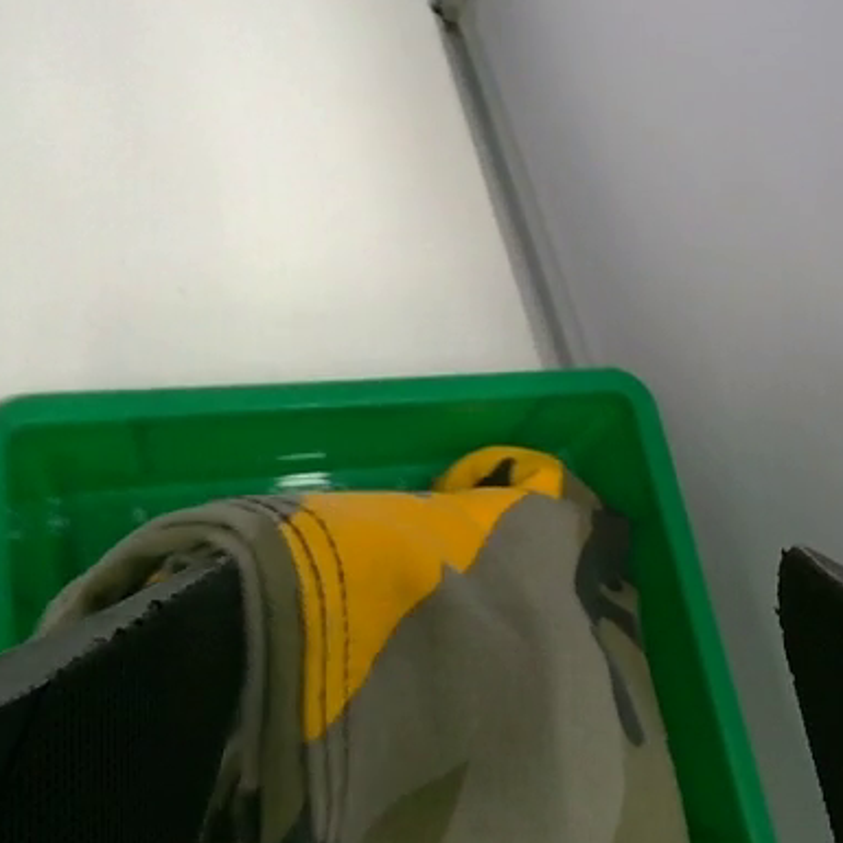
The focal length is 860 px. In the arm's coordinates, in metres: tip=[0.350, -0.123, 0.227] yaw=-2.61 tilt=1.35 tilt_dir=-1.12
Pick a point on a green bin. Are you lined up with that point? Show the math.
Green bin: pixel (274, 410)
Where the gripper would land if it went straight down: (339, 732)
Offset right in the image ≈ -0.042 m
Offset up in the image ≈ 0.099 m
Image right, in the arm's axes = (cos(yaw), sin(yaw)) = (cos(-2.61), sin(-2.61)) = (-0.862, -0.507)
Image up, in the arm's axes = (-sin(yaw), cos(yaw)) = (0.507, -0.862)
Move = offset right * image right + offset up * image up = -0.042 * (-0.862, -0.507) + 0.099 * (0.507, -0.862) = (0.086, -0.064) m
Target = tip + move = (0.350, -0.123) + (0.086, -0.064) = (0.436, -0.187) m
Distance to move = sqrt(0.086^2 + (-0.064)^2) = 0.107 m
Lined up (within 0.02 m)? 0.107 >= 0.02, so no
